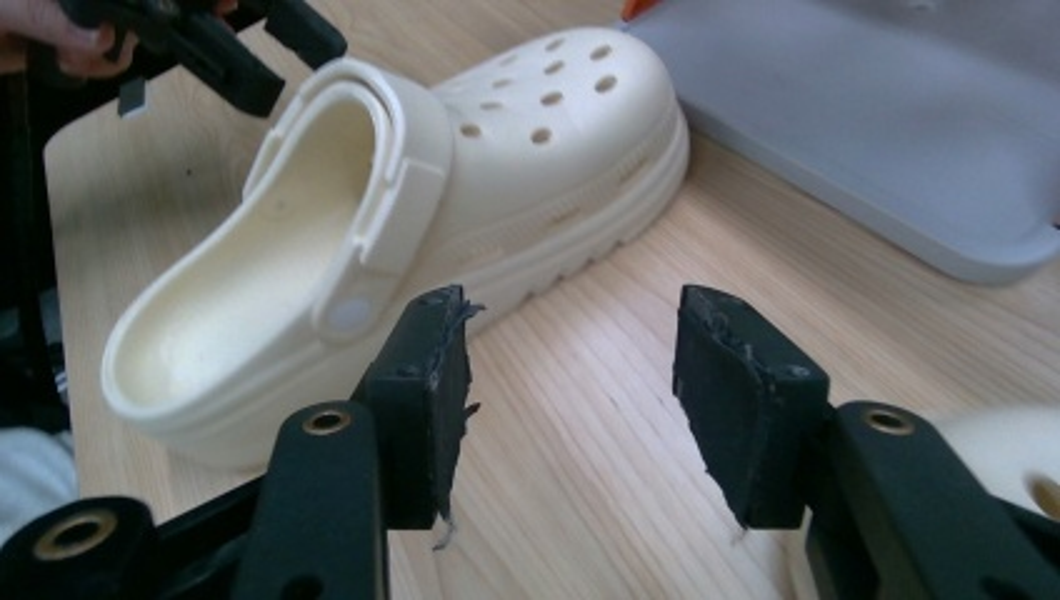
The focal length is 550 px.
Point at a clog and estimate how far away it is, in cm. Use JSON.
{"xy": [473, 181], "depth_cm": 18.7}
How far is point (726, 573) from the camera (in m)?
0.168
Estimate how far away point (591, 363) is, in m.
0.218
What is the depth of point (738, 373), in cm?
7.7
